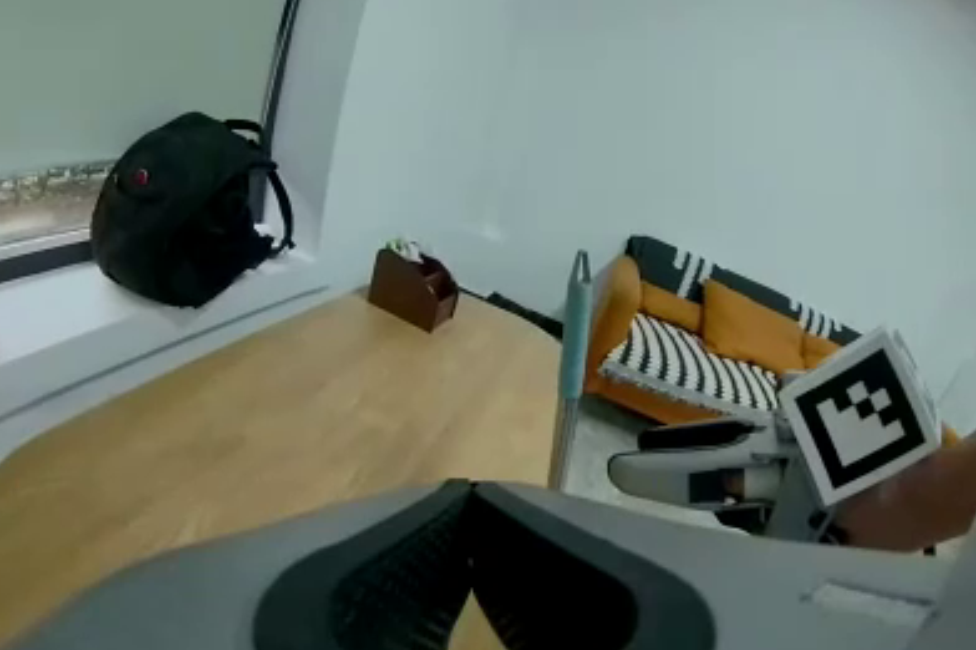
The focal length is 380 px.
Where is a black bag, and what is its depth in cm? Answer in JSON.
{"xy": [173, 212], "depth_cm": 54.3}
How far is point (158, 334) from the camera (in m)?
0.639
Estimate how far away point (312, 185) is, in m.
0.964
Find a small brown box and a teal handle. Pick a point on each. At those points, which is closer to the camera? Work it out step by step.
Small brown box: at (417, 292), depth ≈ 70.2 cm
Teal handle: at (576, 315), depth ≈ 29.5 cm
Depths: 29.5 < 70.2
Closer: teal handle
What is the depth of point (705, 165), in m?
1.439
